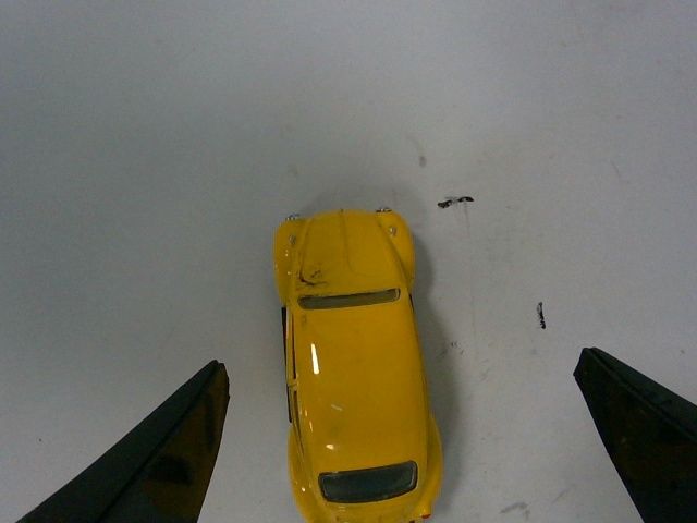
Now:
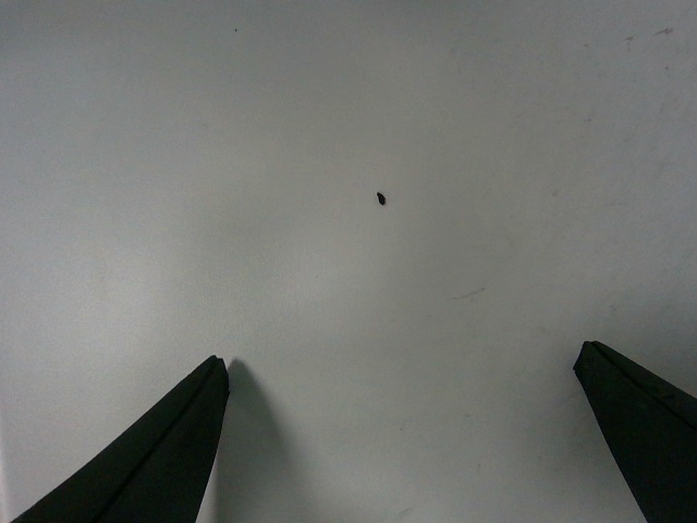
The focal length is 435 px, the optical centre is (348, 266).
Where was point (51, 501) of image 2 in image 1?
on the gripper
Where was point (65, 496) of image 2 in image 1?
on the gripper
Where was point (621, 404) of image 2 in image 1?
on the gripper
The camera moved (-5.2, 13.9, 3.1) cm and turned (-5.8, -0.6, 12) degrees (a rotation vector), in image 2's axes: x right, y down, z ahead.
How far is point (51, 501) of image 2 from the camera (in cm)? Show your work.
In image 1: it moves with the camera, so can't triangulate
Estimated depth ≈ 6.1 cm
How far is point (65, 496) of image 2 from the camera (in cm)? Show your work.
In image 1: it moves with the camera, so can't triangulate
Estimated depth ≈ 6.2 cm
